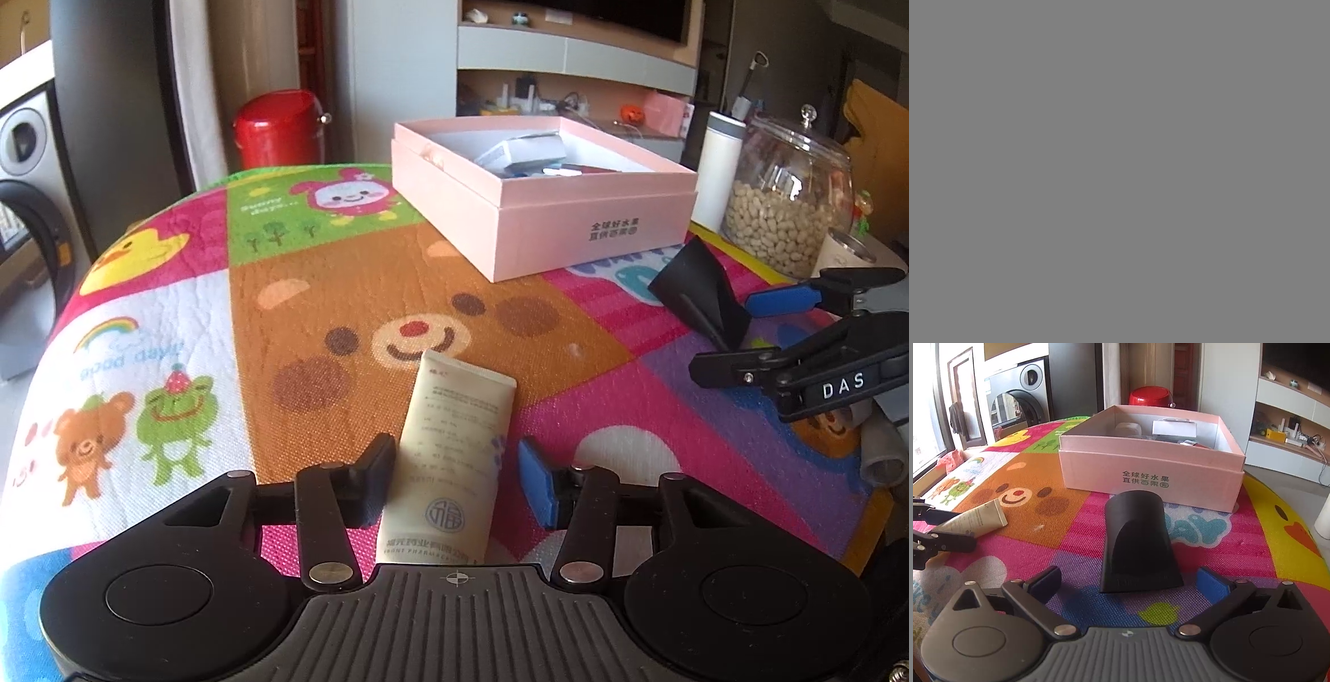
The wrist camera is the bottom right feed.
The open pink box near (1151, 468) is at a depth of 206 millimeters.
The depth at the black nozzle near (1139, 542) is 139 millimeters.
In terms of distance to the camera, between the spot at pixel (1116, 523) and the spot at pixel (1290, 490) the larger belongs to the spot at pixel (1290, 490).
Measured from the camera, the spot at pixel (1201, 423) is 331 millimeters away.
